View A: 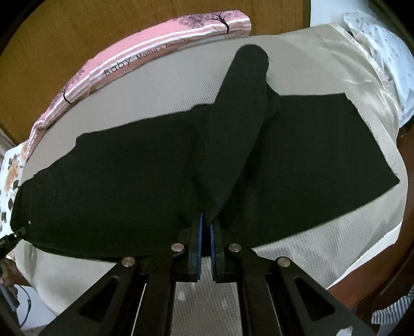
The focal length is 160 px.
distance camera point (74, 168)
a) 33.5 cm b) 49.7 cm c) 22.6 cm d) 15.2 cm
c
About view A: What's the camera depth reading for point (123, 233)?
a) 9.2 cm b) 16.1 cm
b
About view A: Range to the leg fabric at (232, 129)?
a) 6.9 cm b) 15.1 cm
b
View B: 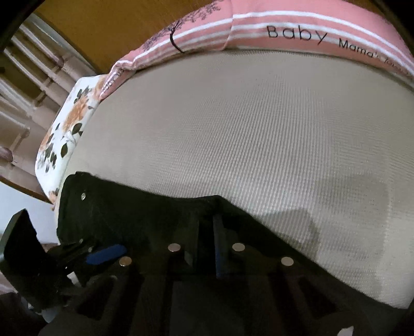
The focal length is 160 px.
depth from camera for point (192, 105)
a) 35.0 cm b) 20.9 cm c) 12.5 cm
b
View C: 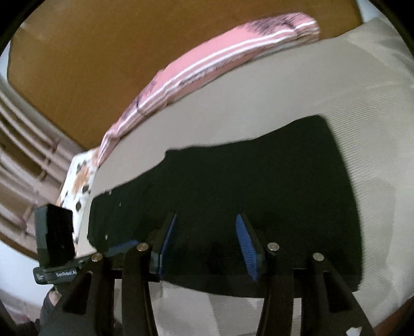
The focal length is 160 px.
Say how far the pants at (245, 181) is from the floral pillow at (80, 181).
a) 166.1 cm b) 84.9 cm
b
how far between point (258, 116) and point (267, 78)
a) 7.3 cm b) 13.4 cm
b
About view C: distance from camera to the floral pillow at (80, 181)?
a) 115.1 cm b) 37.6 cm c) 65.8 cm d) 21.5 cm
c
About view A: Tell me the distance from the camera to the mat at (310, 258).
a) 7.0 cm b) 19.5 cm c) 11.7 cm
c
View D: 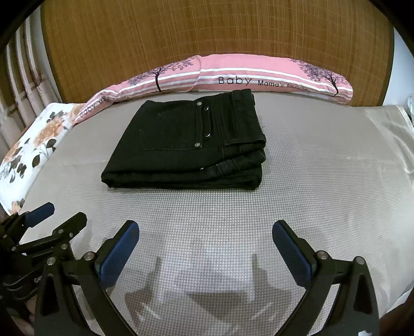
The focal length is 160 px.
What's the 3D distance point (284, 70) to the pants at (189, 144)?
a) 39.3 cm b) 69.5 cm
a
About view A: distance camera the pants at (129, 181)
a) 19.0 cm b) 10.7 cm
a
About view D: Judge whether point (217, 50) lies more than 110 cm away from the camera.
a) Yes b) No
b
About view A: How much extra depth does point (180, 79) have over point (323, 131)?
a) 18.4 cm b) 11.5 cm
b
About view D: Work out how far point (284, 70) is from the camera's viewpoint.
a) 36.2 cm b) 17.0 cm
a
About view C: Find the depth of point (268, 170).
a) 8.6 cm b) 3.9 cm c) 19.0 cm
c
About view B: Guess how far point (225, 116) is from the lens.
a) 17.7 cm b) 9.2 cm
a
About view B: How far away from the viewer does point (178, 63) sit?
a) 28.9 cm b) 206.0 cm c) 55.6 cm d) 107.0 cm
a
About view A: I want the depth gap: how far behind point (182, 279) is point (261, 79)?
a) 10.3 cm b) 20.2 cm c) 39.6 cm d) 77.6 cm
a
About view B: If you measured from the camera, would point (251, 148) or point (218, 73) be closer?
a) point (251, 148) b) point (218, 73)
a
